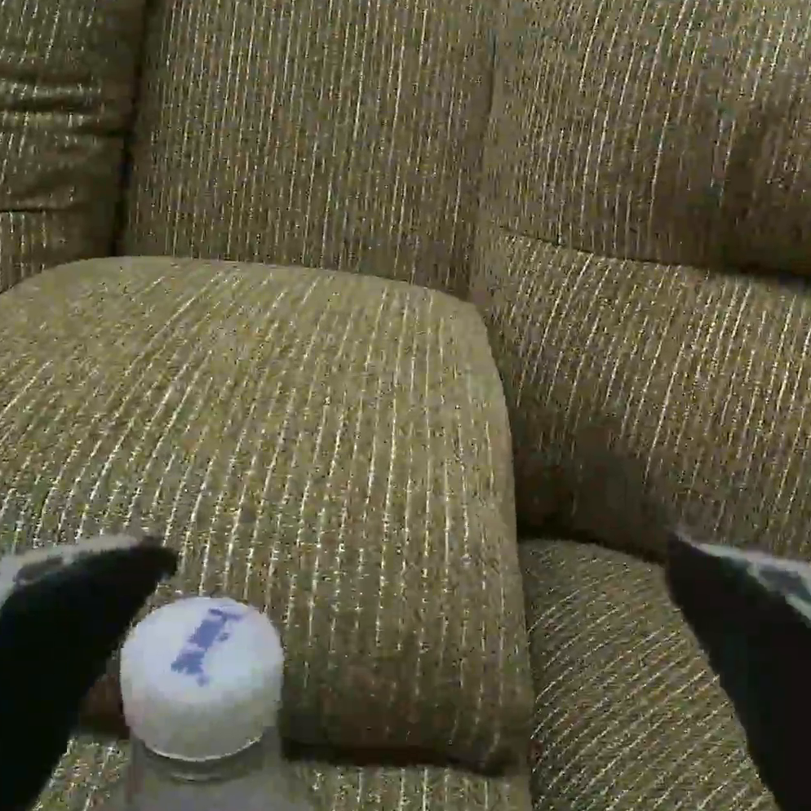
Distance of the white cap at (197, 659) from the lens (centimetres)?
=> 16.2 cm
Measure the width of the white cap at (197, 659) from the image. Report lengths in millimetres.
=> 34 mm
